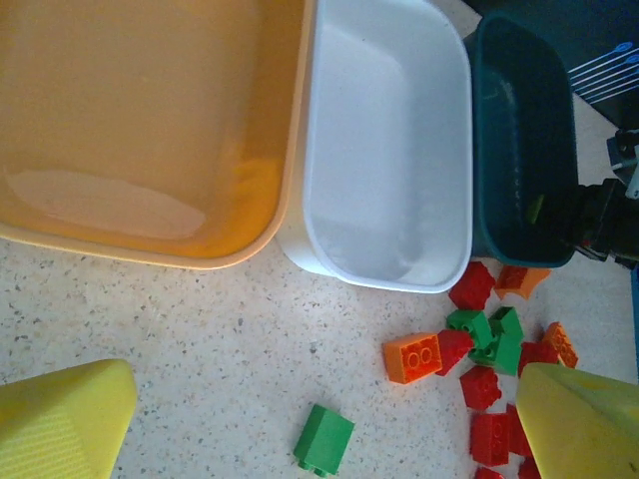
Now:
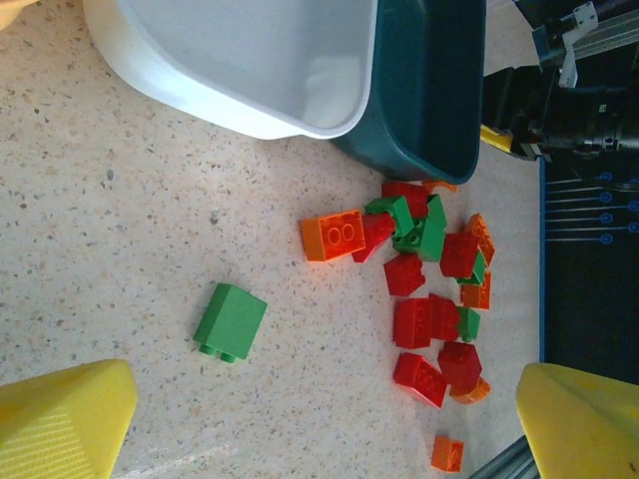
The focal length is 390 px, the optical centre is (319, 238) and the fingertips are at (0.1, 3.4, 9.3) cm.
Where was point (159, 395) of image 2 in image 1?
out of view
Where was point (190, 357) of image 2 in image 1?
[290, 469]
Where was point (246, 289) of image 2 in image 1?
[336, 408]
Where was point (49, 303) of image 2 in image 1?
[194, 425]
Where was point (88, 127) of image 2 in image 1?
[228, 287]
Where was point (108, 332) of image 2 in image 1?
[232, 448]
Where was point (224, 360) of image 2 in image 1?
[316, 474]
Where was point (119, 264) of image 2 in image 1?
[242, 392]
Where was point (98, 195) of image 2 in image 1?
[231, 338]
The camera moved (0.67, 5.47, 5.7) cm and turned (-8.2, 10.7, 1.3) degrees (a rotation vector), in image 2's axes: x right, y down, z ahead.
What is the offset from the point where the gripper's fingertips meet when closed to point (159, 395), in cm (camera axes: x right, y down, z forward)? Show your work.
Match in image 1: out of view, so can't triangulate
Depth by eye ≈ 21.8 cm
Right of the camera = (x - centre x) * depth / focal length = (159 - 319) * 21.8 / 390 = -8.9 cm
Down from the camera = (y - centre y) * depth / focal length = (395 - 238) * 21.8 / 390 = 8.8 cm
Offset = (right, down, depth) - fingertips = (-8.9, 8.8, 21.8) - (0.1, 3.4, 9.3) = (-9.0, 5.4, 12.5) cm
Between the fingers? no
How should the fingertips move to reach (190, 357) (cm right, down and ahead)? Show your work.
Match in image 1: (290, 469)
Lens distortion: small
Without the rotation = (290, 469) rotated by (8.2, -10.7, -1.3) degrees = (224, 406)
Shift in y = 406 - 357 = 49 px
Pixels from centre = 406 - 238 = 168 px
Depth = (focal length * move down - pixels from centre * move ahead) / shift = (390 * 5.47 - 168 * 5.7) / 49 = (2133.3 - 957.6) / 49 = 1175.7 / 49 = 24.0 cm
Right of the camera = (x - centre x) * depth / focal length = (190 - 319) * 24.0 / 390 = -7.9 cm
Down from the camera = (y - centre y) * depth / focal length = (357 - 238) * 24.0 / 390 = 7.3 cm
Offset = (right, down, depth) - fingertips = (-7.9, 7.3, 24.0) - (0.1, 3.4, 9.3) = (-8.0, 3.9, 14.7) cm
Between the fingers? no
